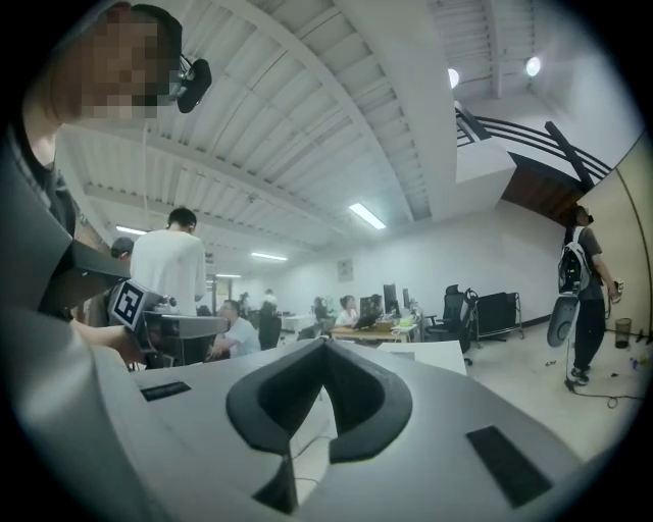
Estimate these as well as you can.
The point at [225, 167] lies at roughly 197 centimeters from the camera.
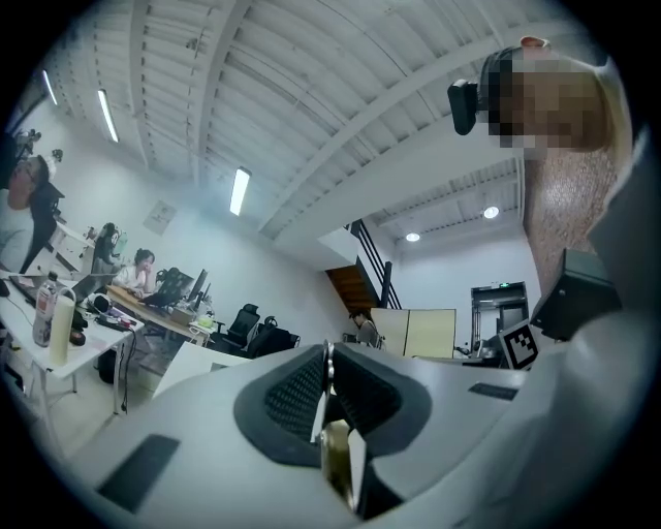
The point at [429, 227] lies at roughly 761 centimeters from the camera.
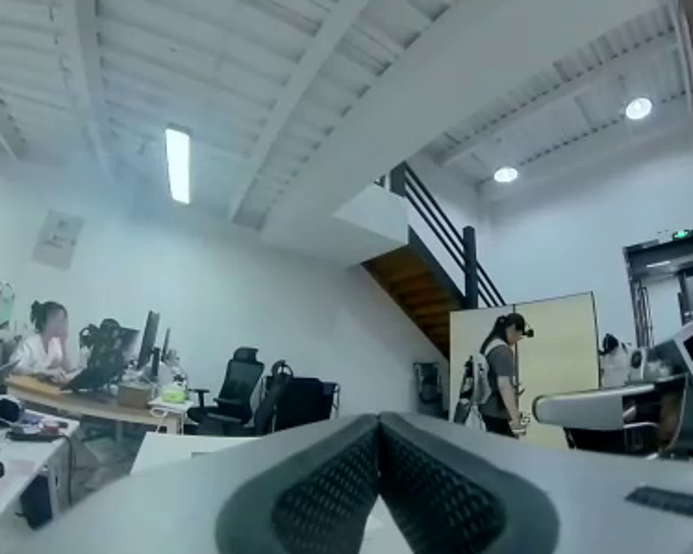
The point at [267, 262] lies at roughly 475 centimeters from the camera.
